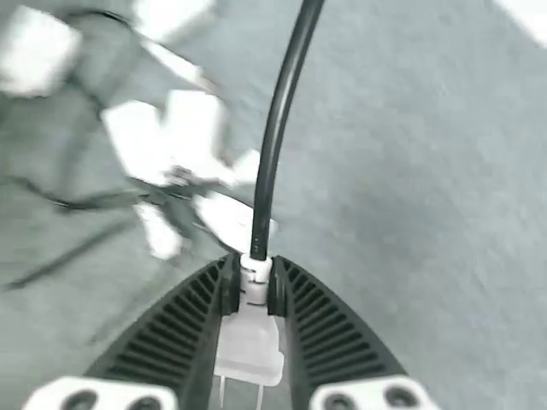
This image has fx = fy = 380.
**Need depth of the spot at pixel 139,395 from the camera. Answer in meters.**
around 0.071 m

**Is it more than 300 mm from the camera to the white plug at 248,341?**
no

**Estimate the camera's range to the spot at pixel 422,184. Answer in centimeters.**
around 35.0 cm

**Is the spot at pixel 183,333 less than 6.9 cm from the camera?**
no

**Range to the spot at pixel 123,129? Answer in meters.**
around 0.272 m

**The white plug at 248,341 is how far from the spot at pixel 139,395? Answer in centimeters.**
around 6.0 cm

